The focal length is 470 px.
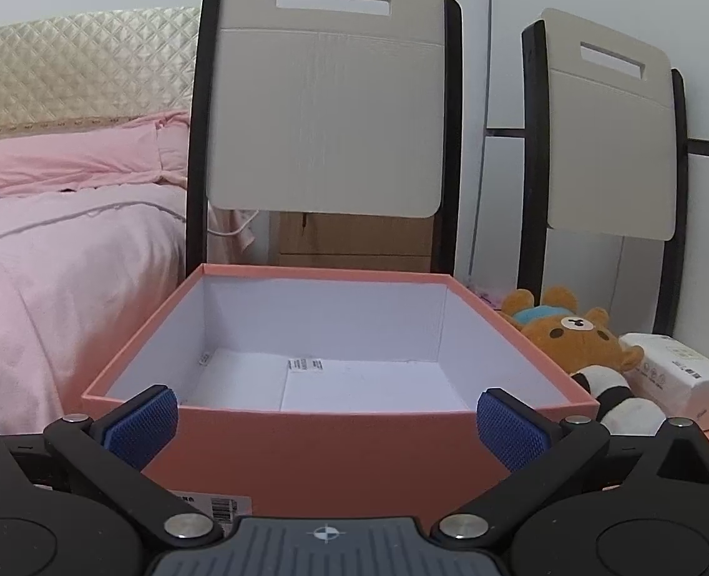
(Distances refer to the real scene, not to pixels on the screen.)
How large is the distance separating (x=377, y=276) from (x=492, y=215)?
103.9 centimetres

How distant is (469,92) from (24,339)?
1.49m

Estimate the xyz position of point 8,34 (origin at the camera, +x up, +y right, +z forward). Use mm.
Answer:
(767, -1032, 964)

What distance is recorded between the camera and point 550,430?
0.10m

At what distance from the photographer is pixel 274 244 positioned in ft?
3.35

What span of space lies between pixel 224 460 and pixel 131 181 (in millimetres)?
749

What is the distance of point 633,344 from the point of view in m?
0.44

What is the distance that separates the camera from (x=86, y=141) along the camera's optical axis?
857 millimetres

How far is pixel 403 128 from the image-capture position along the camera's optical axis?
1.845 ft

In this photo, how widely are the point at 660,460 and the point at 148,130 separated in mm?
1078

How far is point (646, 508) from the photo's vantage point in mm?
59

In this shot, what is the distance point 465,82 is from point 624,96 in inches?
34.80

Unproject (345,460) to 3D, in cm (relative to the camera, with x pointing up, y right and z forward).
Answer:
(-9.3, -0.4, 24.0)

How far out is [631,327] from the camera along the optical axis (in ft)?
2.74

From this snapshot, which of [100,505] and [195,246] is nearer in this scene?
[100,505]

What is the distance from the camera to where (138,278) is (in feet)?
1.35

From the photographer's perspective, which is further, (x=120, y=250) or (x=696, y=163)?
(x=696, y=163)

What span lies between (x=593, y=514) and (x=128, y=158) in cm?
99.5

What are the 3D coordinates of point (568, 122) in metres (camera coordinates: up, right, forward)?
(0.235, 0.312, 0.595)

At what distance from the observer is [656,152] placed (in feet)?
2.09

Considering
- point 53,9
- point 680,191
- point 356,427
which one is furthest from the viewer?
point 53,9

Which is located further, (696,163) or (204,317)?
(696,163)

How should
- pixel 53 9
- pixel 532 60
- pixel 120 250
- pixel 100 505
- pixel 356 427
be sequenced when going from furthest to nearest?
pixel 53 9, pixel 532 60, pixel 120 250, pixel 356 427, pixel 100 505
